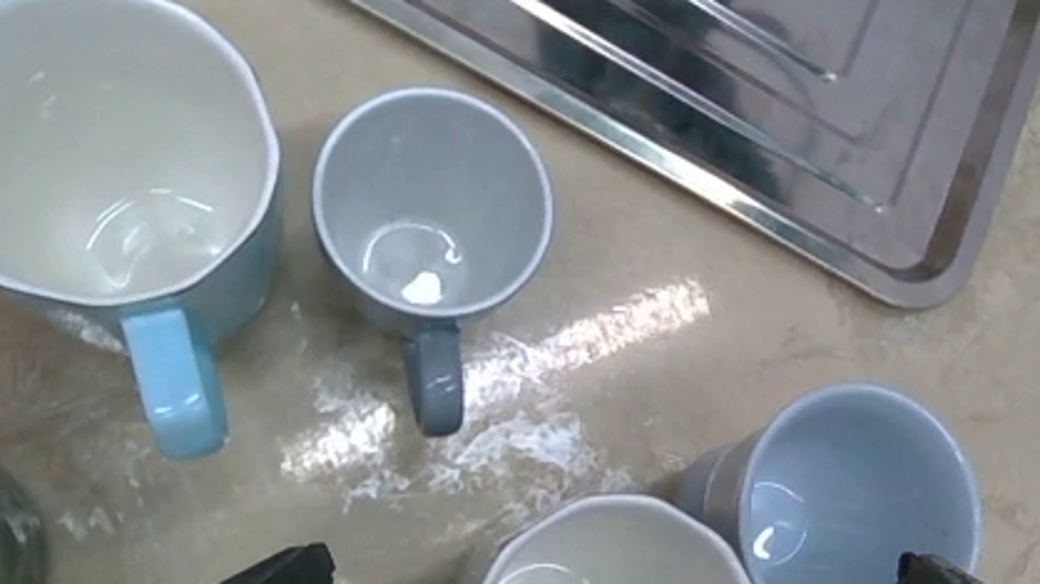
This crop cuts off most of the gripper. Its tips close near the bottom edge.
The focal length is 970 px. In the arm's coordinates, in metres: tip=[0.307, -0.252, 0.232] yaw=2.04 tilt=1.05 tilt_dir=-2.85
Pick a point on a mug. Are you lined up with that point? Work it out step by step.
Mug: at (83, 135)
Spot straight below the gripper: (504, 576)
Error right in the picture ≈ -0.114 m
Error up in the picture ≈ 0.120 m
Picture right, in the arm's axes = (cos(yaw), sin(yaw)) = (cos(2.04), sin(2.04)) = (-0.452, 0.892)
Picture up, in the arm's axes = (-sin(yaw), cos(yaw)) = (-0.892, -0.452)
Move = error right × picture right + error up × picture up = -0.114 × (-0.452, 0.892) + 0.120 × (-0.892, -0.452) = (-0.056, -0.156) m
Target = tip + move = (0.307, -0.252) + (-0.056, -0.156) = (0.251, -0.408) m
Distance to move = √((-0.056)² + (-0.156)²) = 0.166 m
Lined up (within 0.02 m)? 0.166 ≥ 0.02, so no
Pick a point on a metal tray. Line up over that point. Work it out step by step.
Metal tray: at (802, 6)
Spot straight below the gripper: (504, 576)
Error right in the picture ≈ 0.141 m
Error up in the picture ≈ 0.252 m
Picture right, in the arm's axes = (cos(yaw), sin(yaw)) = (cos(2.04), sin(2.04)) = (-0.452, 0.892)
Picture up, in the arm's axes = (-sin(yaw), cos(yaw)) = (-0.892, -0.452)
Move = error right × picture right + error up × picture up = 0.141 × (-0.452, 0.892) + 0.252 × (-0.892, -0.452) = (-0.289, 0.012) m
Target = tip + move = (0.307, -0.252) + (-0.289, 0.012) = (0.018, -0.240) m
Distance to move = √((-0.289)² + 0.012²) = 0.289 m
Lined up to begin with (within 0.02 m)? 0.289 ≥ 0.02, so no
